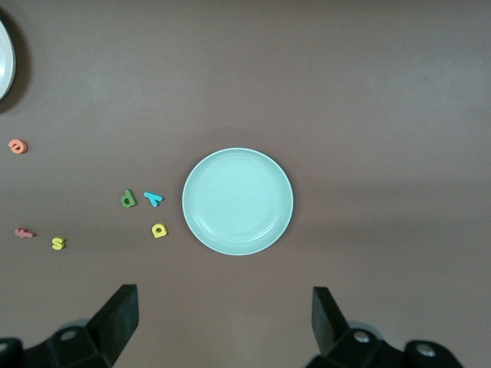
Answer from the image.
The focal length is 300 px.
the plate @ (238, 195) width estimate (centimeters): 20
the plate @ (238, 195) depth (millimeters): 549
